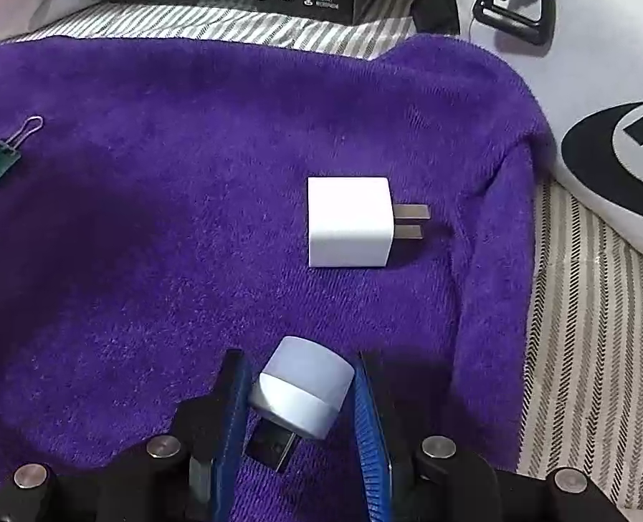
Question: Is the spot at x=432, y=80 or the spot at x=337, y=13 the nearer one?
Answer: the spot at x=432, y=80

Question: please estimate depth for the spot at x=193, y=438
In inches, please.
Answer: 3.0 inches

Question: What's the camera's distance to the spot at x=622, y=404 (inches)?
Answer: 5.5 inches

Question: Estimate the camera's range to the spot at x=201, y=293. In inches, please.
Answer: 6.2 inches

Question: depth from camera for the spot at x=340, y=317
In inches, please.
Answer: 6.0 inches

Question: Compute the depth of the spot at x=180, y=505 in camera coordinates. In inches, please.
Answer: 2.6 inches

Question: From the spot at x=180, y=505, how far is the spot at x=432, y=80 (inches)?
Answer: 6.9 inches

